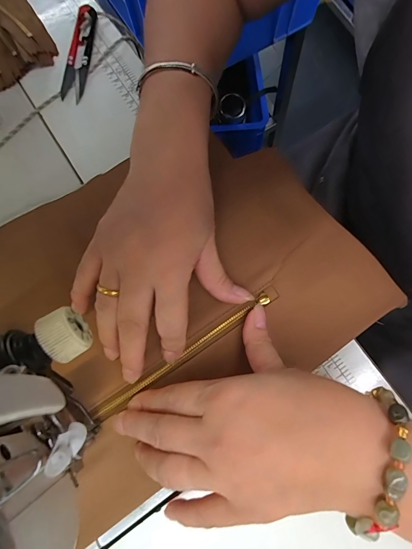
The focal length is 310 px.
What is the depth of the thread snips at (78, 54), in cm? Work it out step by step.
Endpoints: (84, 5), (62, 100)
Real size ≈ 9.5 cm
Size in pixels = √((84 − 62)² + (100 − 5)²) = 98 px
Distance = focal length × real size ÷ size in pixels = 310 × 9.5 ÷ 98 = 30.1 cm
